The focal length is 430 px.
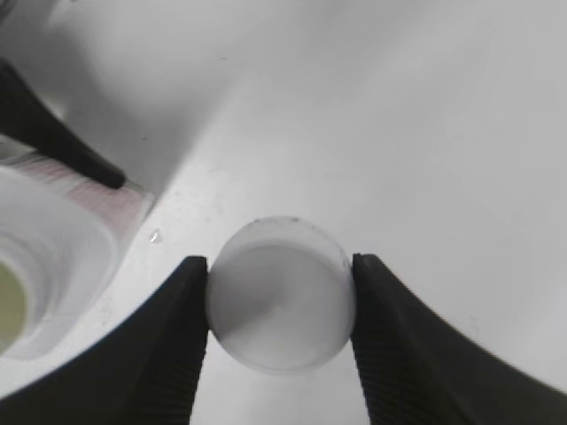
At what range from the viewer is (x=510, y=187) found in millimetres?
255

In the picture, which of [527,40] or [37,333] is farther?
[527,40]

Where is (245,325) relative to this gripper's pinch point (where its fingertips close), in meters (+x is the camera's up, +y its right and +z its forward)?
(-0.008, -0.009, -0.010)

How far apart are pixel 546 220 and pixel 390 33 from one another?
0.147 m

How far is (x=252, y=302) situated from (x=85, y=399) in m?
0.052

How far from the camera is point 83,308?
0.155m

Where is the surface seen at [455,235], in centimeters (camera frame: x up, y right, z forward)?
(-2.3, 10.1, 26.0)

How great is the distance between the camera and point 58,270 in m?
0.139

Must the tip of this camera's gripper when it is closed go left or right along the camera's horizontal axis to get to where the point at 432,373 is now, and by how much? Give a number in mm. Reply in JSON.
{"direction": "right", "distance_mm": 24}

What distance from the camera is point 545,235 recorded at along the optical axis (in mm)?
265

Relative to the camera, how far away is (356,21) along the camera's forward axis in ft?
0.726

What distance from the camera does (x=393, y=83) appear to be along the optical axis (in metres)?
0.232

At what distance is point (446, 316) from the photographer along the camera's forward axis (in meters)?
0.275

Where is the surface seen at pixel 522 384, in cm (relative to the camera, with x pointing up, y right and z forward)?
(-2.8, 3.5, 6.5)

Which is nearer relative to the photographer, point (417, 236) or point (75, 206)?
point (75, 206)

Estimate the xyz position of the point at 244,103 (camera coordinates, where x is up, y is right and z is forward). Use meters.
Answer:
(0.049, -0.021, 0.227)

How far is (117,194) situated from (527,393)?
0.176 m

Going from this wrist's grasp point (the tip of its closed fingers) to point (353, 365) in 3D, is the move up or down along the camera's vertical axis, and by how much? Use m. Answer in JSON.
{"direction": "down", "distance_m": 0.082}

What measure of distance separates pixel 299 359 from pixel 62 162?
0.135 metres

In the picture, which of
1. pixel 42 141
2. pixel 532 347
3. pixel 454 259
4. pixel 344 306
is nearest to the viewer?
pixel 344 306

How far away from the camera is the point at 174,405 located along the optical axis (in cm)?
8.4

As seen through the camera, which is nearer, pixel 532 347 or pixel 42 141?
pixel 42 141

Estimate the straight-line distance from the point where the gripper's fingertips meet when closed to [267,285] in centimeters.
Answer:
1.4

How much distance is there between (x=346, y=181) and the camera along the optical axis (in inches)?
9.62

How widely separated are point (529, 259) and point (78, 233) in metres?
0.253

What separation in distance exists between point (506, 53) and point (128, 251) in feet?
0.758

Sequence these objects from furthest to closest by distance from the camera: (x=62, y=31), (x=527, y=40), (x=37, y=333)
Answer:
(x=527, y=40) > (x=62, y=31) > (x=37, y=333)
